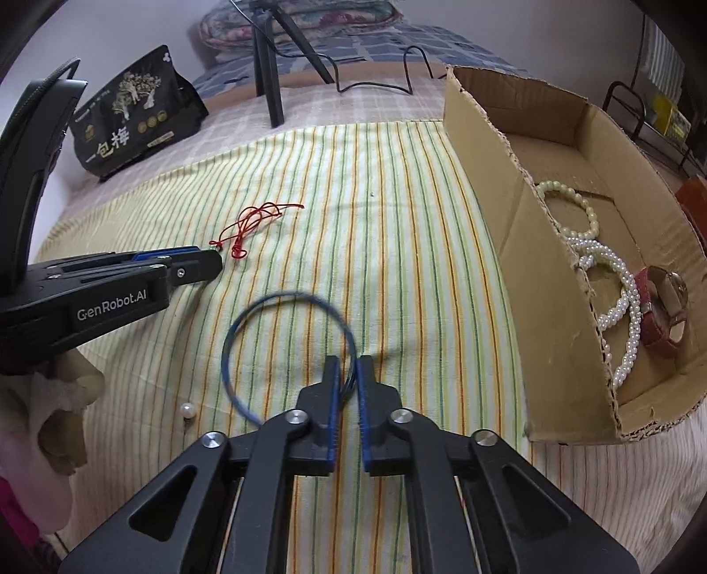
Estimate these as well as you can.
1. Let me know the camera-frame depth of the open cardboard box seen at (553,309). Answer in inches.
It's roughly 3.1 in from the lens.
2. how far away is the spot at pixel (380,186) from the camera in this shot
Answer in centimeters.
That's 17.1 cm.
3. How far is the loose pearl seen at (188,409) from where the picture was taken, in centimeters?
Depth: 11.5 cm.
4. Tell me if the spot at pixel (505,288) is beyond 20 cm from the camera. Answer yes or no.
No.
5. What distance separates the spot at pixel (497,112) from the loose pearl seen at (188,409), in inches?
Roughly 12.4 in.
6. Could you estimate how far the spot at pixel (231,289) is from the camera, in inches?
It's 5.8 in away.
